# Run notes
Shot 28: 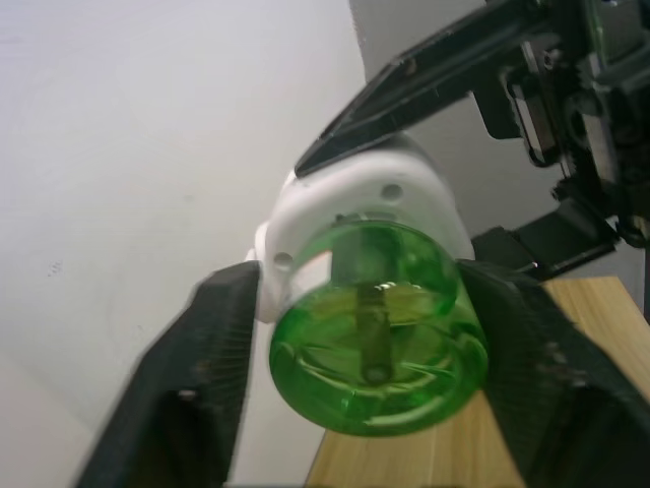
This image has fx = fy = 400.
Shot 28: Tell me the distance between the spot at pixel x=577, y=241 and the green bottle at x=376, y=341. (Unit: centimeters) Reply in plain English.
The spot at pixel x=577, y=241 and the green bottle at x=376, y=341 are 8.1 cm apart.
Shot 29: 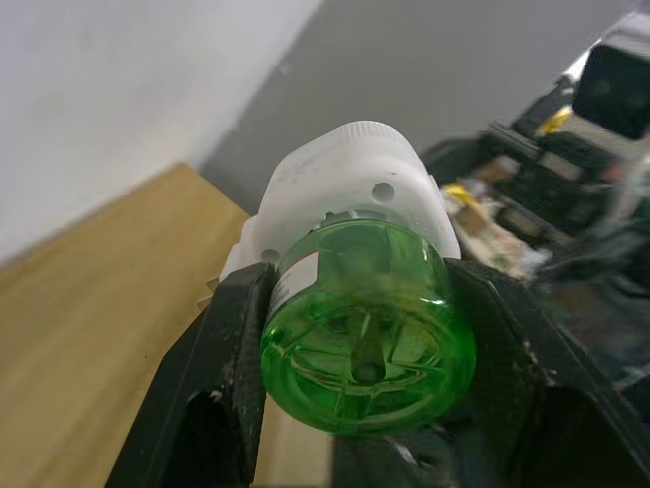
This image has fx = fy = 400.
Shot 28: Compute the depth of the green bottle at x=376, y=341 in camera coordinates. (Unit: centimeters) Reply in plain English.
The green bottle at x=376, y=341 sits 7.9 cm from the camera.
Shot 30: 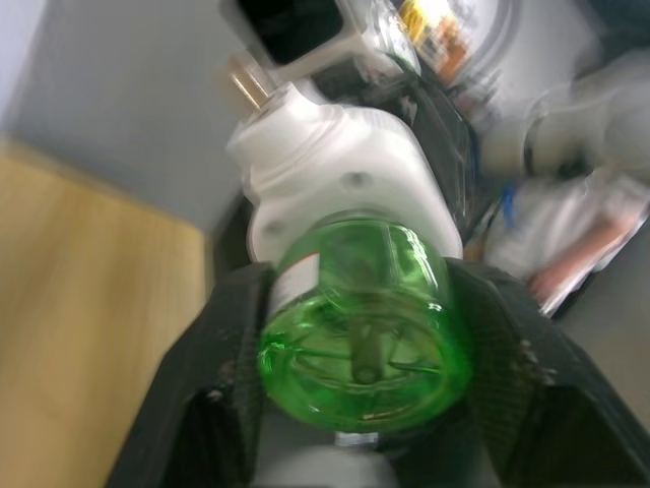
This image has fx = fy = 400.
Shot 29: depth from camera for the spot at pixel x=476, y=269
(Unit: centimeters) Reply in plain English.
From the lens, the spot at pixel x=476, y=269 is about 8.5 cm away.
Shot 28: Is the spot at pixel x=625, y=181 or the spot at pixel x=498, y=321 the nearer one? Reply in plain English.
Of the spot at pixel x=625, y=181 and the spot at pixel x=498, y=321, the camera is closer to the spot at pixel x=498, y=321.
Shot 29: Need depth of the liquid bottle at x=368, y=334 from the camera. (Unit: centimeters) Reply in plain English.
From the lens, the liquid bottle at x=368, y=334 is about 7.7 cm away.
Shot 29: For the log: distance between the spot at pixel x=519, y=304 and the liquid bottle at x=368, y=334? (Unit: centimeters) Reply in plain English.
The real-world distance between the spot at pixel x=519, y=304 and the liquid bottle at x=368, y=334 is approximately 2.8 cm.
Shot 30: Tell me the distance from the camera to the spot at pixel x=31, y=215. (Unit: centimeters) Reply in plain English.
The distance between the lens and the spot at pixel x=31, y=215 is 39.2 cm.
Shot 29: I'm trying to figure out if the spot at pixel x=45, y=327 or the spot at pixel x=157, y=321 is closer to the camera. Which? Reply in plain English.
Of the spot at pixel x=45, y=327 and the spot at pixel x=157, y=321, nearest the camera position is the spot at pixel x=45, y=327.
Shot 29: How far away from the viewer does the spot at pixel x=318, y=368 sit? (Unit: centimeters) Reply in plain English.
Measured from the camera, the spot at pixel x=318, y=368 is 8.3 cm away.
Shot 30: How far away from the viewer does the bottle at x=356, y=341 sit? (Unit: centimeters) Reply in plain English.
The picture puts the bottle at x=356, y=341 at a depth of 7.8 cm.
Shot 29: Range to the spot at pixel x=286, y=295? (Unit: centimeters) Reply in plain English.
The spot at pixel x=286, y=295 sits 8.0 cm from the camera.
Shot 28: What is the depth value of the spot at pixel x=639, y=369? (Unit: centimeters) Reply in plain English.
Along the camera's viewing axis, the spot at pixel x=639, y=369 is 33.6 cm out.
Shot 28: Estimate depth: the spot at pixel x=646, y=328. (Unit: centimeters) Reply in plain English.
From the look of it, the spot at pixel x=646, y=328 is 37.5 cm from the camera.
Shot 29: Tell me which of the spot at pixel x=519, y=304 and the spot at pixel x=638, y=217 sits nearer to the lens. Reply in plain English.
In the depth comparison of the spot at pixel x=519, y=304 and the spot at pixel x=638, y=217, the closer one is the spot at pixel x=519, y=304.
